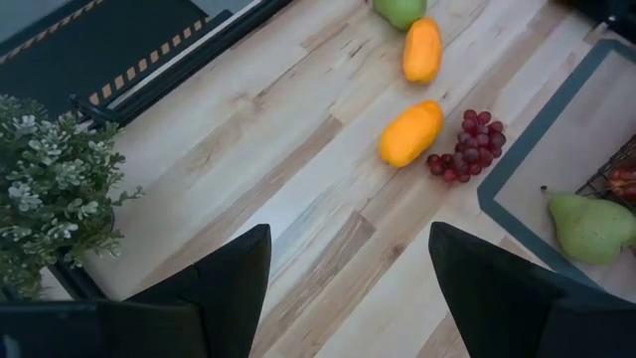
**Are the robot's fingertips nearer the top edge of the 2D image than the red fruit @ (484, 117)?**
no

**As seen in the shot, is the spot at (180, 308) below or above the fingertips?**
below

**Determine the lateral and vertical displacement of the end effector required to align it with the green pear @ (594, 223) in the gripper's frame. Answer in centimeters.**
30.7 centimeters to the right, 11.5 centimeters down

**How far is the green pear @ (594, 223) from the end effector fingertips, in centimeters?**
40.4 centimeters

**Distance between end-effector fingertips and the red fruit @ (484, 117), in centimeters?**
41.8 centimeters

